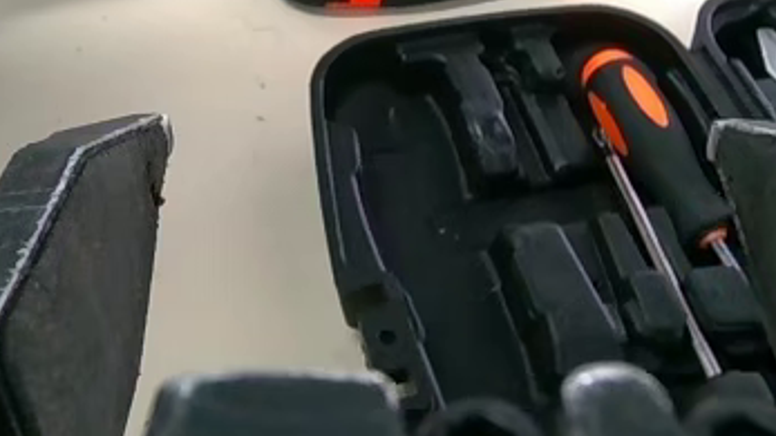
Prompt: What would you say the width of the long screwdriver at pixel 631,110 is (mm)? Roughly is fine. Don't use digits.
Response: twenty-one millimetres

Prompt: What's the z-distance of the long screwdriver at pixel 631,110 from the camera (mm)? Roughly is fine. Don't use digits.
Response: two hundred ninety-nine millimetres

